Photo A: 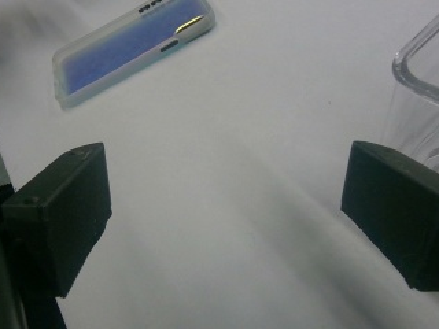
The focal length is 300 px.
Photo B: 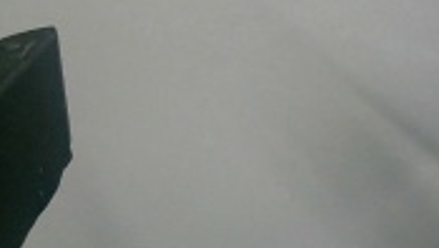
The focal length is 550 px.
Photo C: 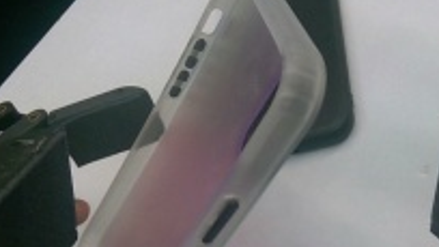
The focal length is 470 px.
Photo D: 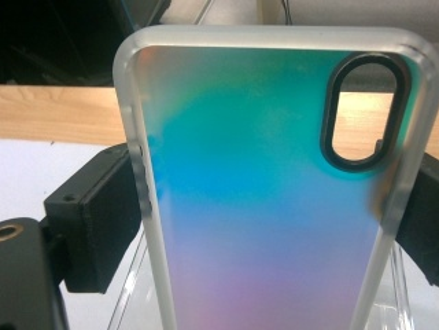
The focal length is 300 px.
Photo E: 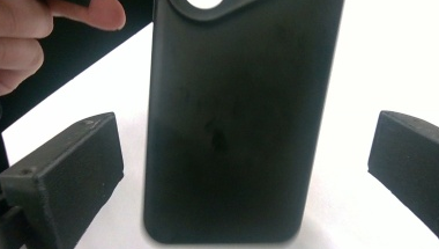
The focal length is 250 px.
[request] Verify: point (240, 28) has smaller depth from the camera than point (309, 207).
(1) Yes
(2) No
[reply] 1
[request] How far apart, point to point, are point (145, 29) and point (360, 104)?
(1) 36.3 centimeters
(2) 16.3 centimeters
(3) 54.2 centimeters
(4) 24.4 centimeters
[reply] 1
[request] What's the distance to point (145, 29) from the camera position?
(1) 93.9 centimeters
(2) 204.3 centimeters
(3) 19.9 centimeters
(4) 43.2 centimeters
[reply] 4
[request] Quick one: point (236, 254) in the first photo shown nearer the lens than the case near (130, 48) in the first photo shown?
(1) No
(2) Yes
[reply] 2
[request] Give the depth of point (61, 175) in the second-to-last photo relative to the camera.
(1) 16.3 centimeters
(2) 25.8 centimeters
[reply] 2
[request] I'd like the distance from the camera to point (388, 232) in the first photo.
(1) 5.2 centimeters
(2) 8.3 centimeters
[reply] 2
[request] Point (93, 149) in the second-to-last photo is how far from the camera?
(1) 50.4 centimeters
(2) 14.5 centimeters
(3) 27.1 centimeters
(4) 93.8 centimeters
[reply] 3
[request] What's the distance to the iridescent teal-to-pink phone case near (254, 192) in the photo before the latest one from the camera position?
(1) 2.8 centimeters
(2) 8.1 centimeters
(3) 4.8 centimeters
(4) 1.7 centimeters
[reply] 2
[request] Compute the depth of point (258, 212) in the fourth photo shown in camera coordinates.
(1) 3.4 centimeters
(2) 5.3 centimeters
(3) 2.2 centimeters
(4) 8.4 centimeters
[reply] 4
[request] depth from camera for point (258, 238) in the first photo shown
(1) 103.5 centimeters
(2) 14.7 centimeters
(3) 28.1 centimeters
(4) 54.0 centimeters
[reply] 2
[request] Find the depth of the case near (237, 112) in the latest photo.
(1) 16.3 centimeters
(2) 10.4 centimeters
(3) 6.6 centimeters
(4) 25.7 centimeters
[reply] 2
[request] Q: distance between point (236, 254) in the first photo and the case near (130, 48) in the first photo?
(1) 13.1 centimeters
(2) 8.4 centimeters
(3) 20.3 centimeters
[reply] 3
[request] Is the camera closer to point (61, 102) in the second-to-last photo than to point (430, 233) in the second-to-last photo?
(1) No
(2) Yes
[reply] 1
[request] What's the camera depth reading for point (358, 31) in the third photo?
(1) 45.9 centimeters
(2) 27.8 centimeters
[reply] 2
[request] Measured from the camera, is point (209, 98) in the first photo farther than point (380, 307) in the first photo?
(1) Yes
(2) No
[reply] 1
